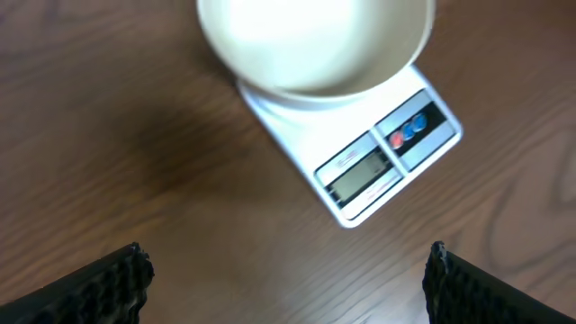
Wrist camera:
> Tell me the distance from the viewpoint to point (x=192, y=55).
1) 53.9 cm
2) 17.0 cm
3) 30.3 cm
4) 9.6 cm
3
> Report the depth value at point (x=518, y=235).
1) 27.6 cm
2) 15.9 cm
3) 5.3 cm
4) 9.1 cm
1
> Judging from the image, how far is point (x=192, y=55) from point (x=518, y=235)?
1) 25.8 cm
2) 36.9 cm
2
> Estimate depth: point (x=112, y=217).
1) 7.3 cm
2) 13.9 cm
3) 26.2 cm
3
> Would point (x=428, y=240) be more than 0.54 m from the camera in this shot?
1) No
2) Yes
1
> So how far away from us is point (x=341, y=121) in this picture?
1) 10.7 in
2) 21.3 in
1
